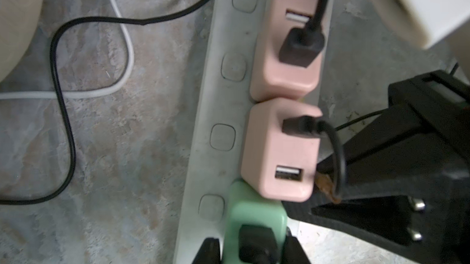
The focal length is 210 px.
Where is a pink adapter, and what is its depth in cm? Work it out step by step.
Position in the image: (279, 157)
Opposite edges: (273, 198), (288, 99)
Apparent span = √((288 − 273)² + (198 − 99)²) = 100 px
Actual span ≈ 4.1 cm
Distance from the camera = focal length × actual span / apparent span = 210 × 4.1 / 100 = 8.6 cm
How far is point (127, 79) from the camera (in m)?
0.148
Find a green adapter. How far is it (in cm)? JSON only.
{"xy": [254, 210], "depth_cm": 8.6}
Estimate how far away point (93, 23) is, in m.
0.145
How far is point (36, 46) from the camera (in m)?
0.140
